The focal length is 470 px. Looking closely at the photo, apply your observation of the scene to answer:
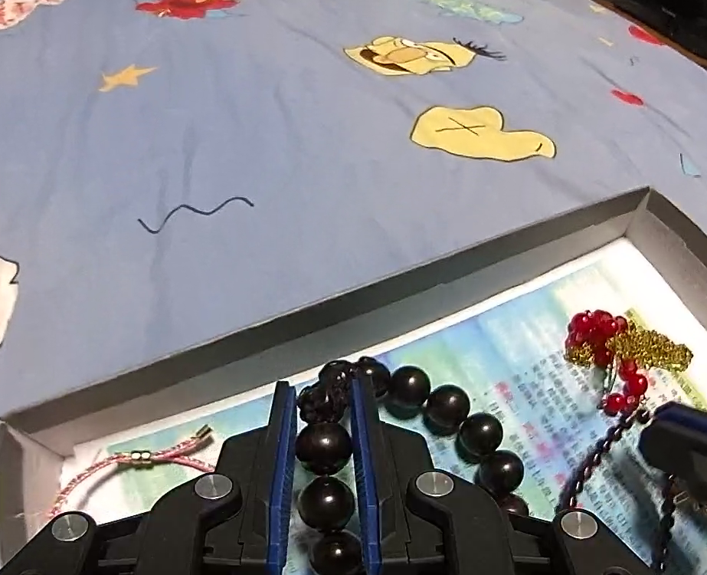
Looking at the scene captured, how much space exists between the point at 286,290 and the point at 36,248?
12.7 centimetres

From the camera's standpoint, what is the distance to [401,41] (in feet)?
1.29

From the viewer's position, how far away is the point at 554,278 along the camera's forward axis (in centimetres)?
20.1

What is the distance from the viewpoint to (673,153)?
0.32 metres

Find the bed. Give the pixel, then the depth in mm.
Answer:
(173, 142), 255 mm

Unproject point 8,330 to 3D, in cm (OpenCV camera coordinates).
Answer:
(-14.4, 1.9, 15.9)

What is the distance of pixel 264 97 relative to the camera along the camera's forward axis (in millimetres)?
297

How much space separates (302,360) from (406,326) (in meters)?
0.04

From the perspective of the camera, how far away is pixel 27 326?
0.16 m

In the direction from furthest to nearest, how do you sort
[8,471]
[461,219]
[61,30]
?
[61,30]
[461,219]
[8,471]

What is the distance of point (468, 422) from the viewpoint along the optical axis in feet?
0.49

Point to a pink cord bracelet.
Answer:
(142,460)

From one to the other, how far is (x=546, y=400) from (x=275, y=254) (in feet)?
0.42

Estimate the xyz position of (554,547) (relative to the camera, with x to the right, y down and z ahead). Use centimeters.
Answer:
(3.4, 4.3, 6.5)

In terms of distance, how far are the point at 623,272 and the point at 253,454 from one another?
7.89 inches

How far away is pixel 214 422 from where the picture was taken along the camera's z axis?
147mm

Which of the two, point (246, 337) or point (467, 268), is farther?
point (467, 268)

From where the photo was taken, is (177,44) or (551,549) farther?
(177,44)

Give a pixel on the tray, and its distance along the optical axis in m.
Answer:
(702, 249), 0.185 m

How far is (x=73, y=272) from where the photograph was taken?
184 millimetres
